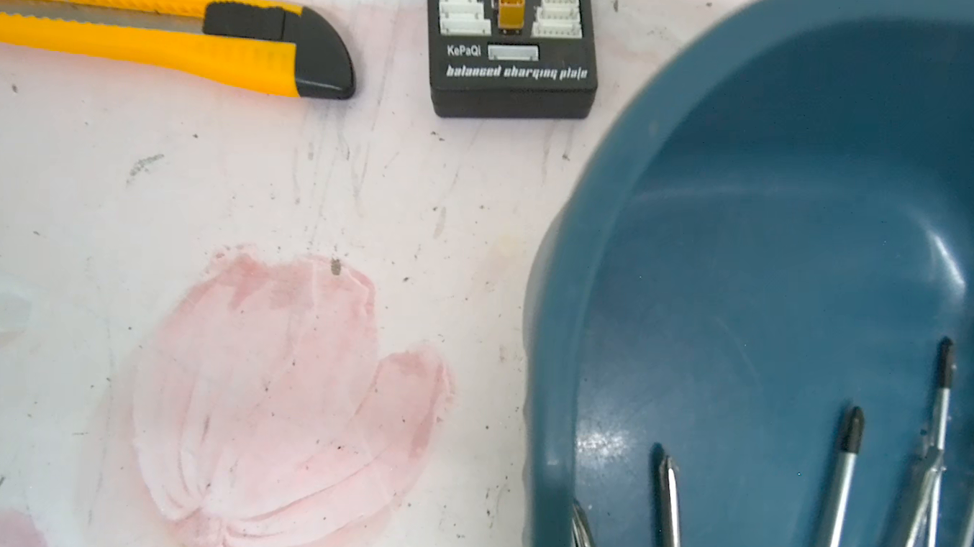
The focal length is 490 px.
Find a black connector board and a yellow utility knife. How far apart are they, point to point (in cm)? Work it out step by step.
Black connector board: pixel (510, 30), depth ≈ 20.3 cm
Yellow utility knife: pixel (261, 45), depth ≈ 18.7 cm
Difference across the image ≈ 9.6 cm
Depth difference = 20.3 - 18.7 = 1.6 cm
Distance = √(difference across the image² + depth difference²) = √(9.6² + 1.6²) = 9.7 cm
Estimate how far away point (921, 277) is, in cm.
15.2
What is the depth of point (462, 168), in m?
0.20
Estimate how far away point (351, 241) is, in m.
0.19
